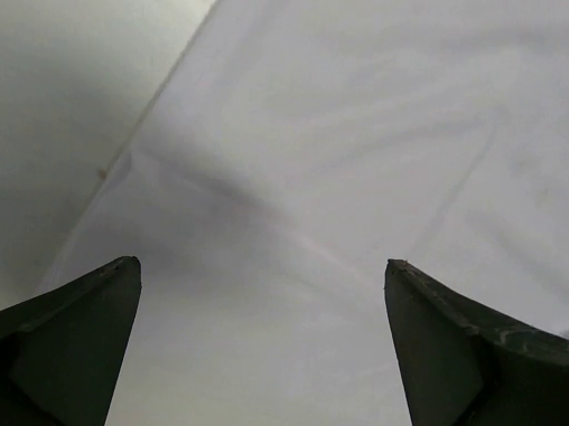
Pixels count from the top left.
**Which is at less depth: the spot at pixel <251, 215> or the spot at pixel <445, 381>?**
The spot at pixel <445, 381>

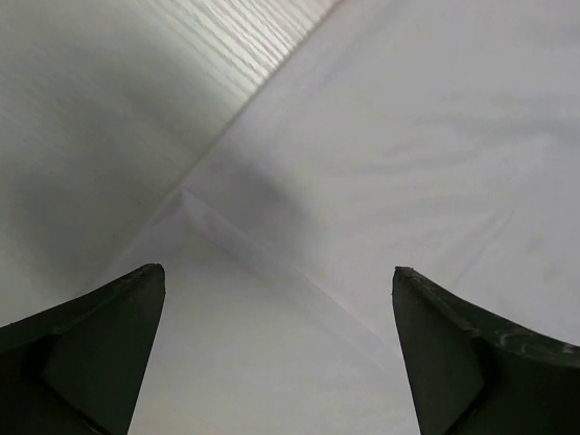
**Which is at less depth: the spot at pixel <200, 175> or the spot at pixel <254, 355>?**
The spot at pixel <200, 175>

